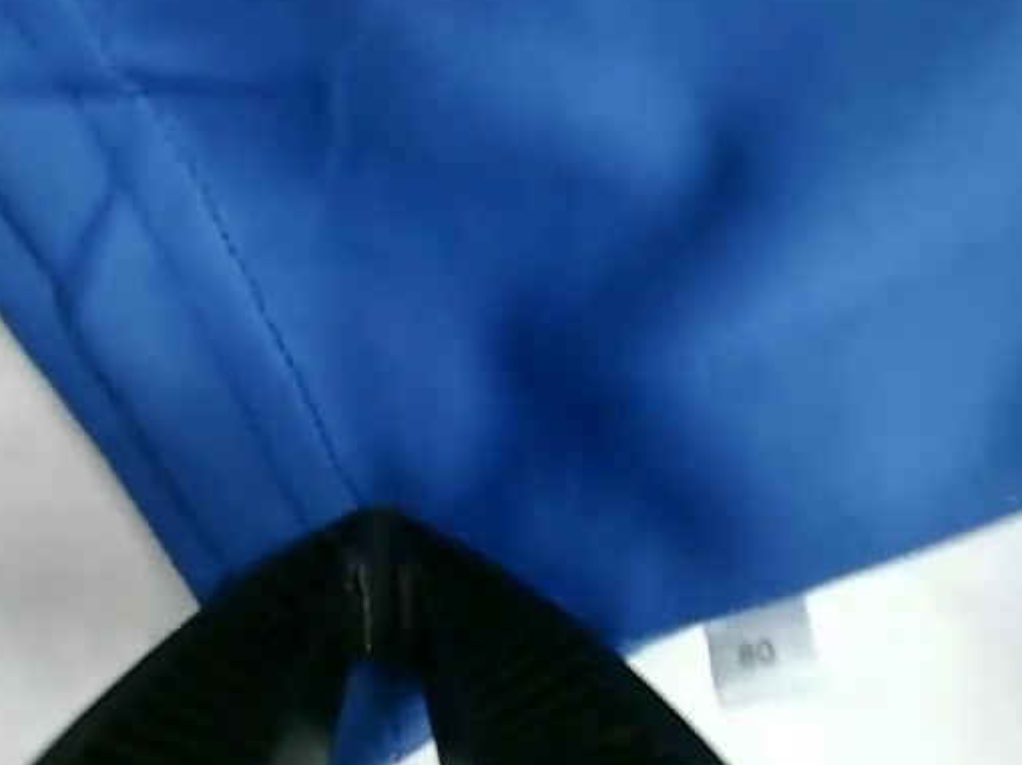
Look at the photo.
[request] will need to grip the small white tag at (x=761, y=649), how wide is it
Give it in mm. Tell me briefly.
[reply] Roughly 16 millimetres.
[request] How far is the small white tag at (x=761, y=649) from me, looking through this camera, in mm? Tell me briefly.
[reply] That's 140 millimetres.
